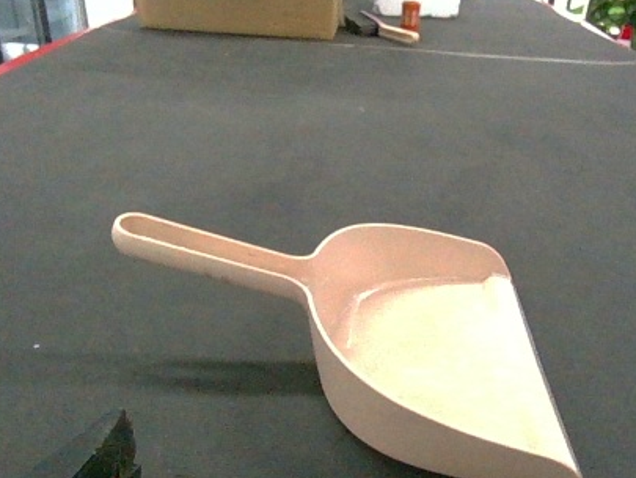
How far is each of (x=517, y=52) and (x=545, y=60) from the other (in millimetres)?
95

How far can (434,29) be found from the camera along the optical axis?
182.6 centimetres

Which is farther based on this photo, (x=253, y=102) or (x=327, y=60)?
(x=327, y=60)

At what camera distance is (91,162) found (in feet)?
2.614

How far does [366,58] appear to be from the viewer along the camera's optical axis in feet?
4.590

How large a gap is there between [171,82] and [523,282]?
2.885 ft

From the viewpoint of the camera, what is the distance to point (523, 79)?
1211mm

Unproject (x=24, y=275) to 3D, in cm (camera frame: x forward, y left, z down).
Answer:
(52.7, 24.0, 3.1)

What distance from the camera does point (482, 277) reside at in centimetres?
51.5

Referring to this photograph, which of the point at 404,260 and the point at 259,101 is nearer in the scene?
the point at 404,260

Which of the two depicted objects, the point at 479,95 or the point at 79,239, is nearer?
the point at 79,239

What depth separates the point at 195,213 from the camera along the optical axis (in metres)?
0.651

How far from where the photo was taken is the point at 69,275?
52.6cm

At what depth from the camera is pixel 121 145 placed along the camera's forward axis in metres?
0.860

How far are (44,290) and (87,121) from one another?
1.707 ft

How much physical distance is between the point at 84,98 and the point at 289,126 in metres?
0.392

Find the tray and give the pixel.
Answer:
(429, 345)

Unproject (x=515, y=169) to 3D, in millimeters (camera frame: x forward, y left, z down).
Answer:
(770, -244, -87)
